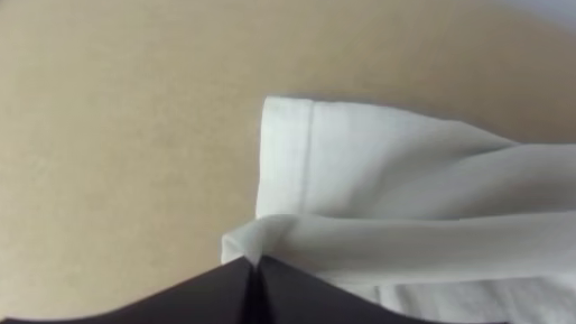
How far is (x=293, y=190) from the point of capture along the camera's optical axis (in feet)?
0.512

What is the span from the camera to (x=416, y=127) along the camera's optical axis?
17.1cm

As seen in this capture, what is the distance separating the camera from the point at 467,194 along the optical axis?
0.157m

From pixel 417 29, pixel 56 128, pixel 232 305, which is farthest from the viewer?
pixel 417 29

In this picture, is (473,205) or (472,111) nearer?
(473,205)

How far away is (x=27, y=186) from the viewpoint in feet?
0.498

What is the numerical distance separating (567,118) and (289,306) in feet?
0.881

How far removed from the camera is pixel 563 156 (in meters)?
0.175

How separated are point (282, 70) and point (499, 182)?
4.95 inches

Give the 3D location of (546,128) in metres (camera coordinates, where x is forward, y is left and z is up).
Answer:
(0.215, -0.173, 0.022)

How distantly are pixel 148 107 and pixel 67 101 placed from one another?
0.047m

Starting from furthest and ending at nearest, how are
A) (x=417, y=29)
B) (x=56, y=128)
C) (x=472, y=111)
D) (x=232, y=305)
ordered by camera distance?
(x=417, y=29) > (x=472, y=111) > (x=56, y=128) > (x=232, y=305)

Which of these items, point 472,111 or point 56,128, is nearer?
point 56,128

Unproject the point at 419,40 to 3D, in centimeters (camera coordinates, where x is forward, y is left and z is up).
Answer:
(23.8, -8.9, 8.0)

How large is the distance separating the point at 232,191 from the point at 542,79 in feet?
0.803

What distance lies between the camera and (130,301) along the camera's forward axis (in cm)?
13.5

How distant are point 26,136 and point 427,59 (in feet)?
0.778

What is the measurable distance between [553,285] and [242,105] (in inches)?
7.09

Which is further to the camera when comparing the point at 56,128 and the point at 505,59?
the point at 505,59

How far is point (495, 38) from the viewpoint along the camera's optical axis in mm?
257

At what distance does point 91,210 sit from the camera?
0.496 feet

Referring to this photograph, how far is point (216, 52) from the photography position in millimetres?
208

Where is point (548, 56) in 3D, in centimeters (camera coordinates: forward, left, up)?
(26.2, -22.1, 8.7)
